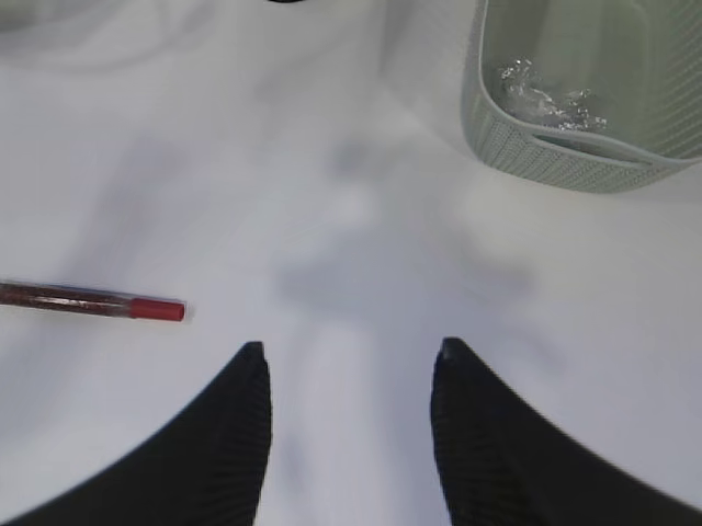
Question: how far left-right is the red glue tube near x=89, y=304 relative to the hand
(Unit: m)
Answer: 0.166 metres to the left

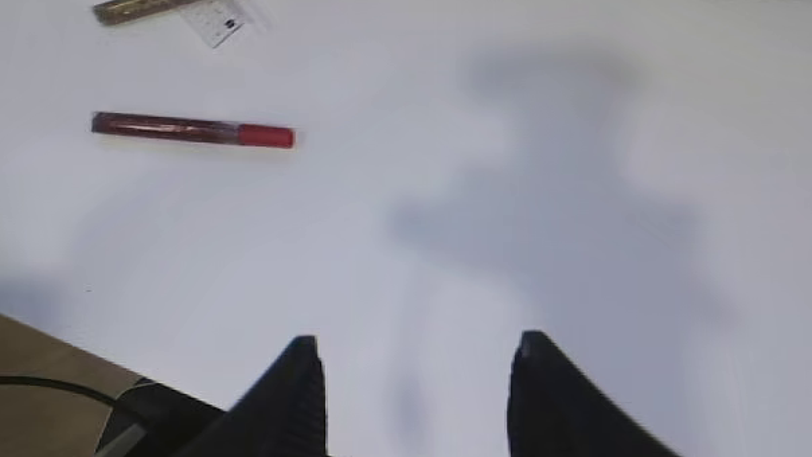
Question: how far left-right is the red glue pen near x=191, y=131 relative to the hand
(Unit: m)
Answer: 0.133 metres to the left

